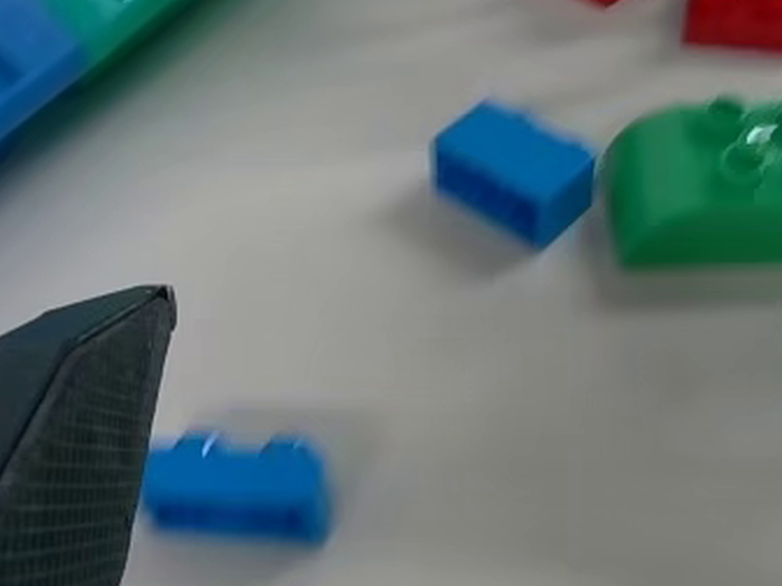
bigger irl out of the blue block at 524,175 and the green block at 722,180: the green block
Carrying the blue block at 524,175 to the green block at 722,180 means a horizontal move to the right in the frame.
